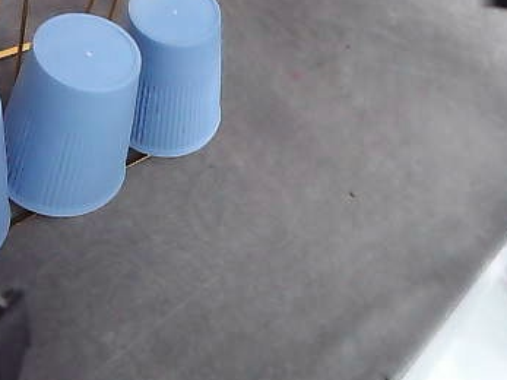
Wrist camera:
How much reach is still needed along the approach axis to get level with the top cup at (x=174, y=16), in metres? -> 0.305 metres forward.
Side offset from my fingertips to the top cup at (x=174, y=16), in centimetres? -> Estimate: 6.7 centimetres left.
